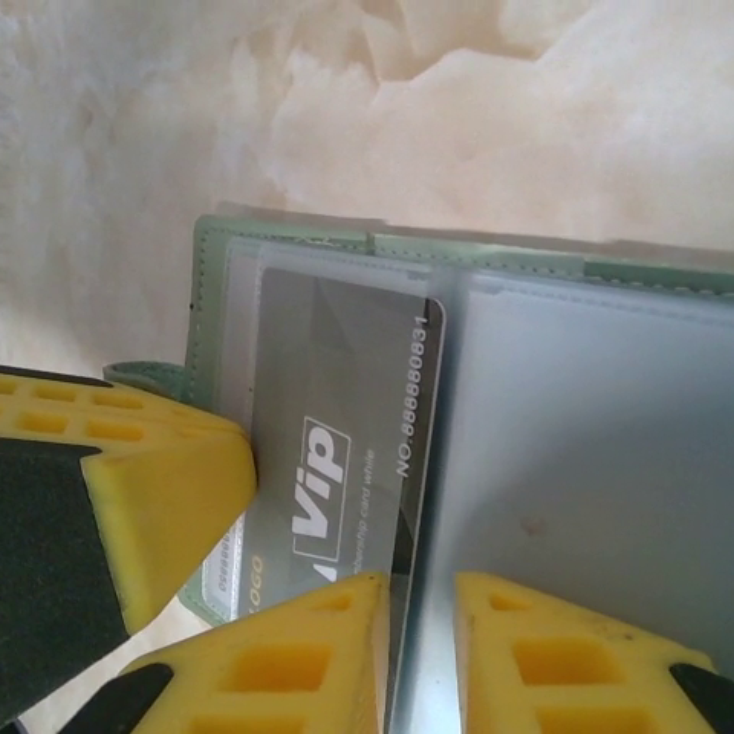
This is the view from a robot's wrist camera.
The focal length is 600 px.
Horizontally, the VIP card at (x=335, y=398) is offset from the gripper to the left.
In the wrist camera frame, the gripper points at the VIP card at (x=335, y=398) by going up.
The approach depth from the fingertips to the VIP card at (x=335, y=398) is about 1.3in.
